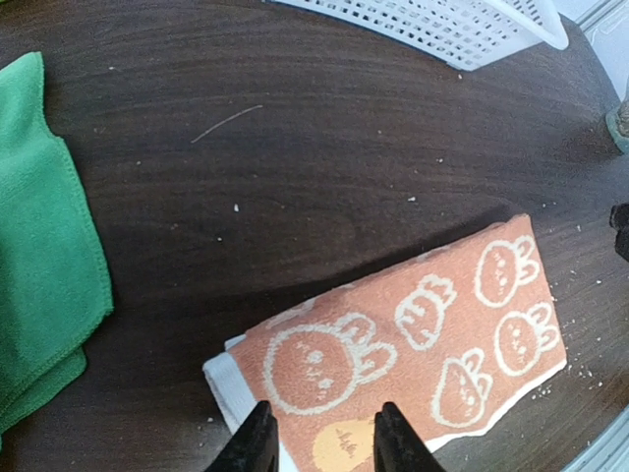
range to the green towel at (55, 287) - 14.7 centimeters
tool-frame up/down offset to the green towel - up: 0.4 centimeters
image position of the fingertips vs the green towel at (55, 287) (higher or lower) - lower
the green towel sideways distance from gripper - left: 15.6 centimeters
